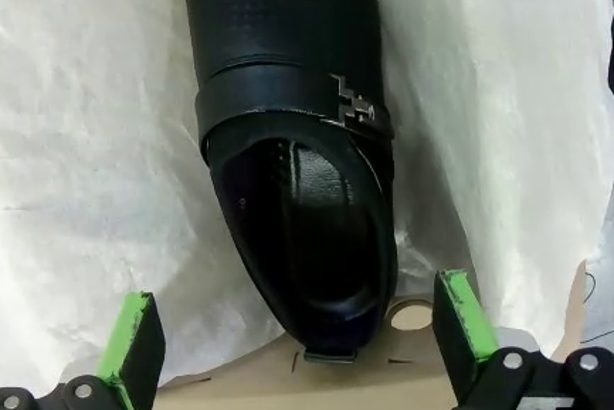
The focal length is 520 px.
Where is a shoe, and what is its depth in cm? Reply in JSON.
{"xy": [292, 118], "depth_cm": 19.5}
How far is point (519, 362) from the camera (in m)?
0.09
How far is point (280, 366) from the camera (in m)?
0.26
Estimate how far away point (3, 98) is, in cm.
19.2
